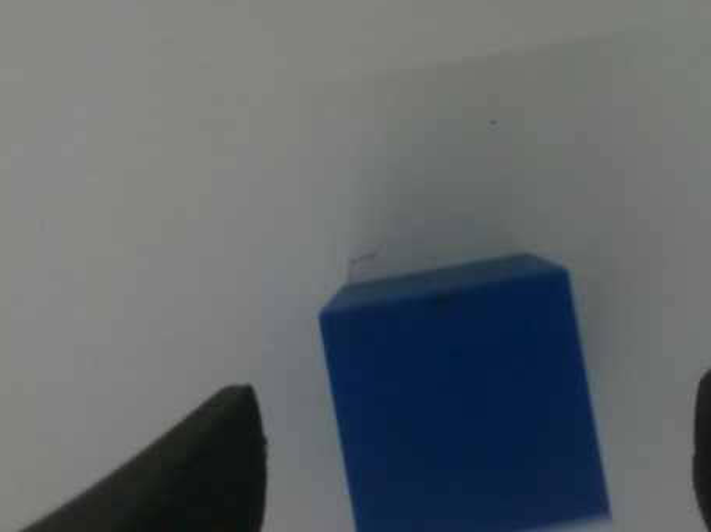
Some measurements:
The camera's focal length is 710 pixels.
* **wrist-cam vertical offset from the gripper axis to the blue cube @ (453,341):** Up: 4 mm
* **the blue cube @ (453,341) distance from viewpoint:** 141 mm
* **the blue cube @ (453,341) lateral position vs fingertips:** Left: 6 mm
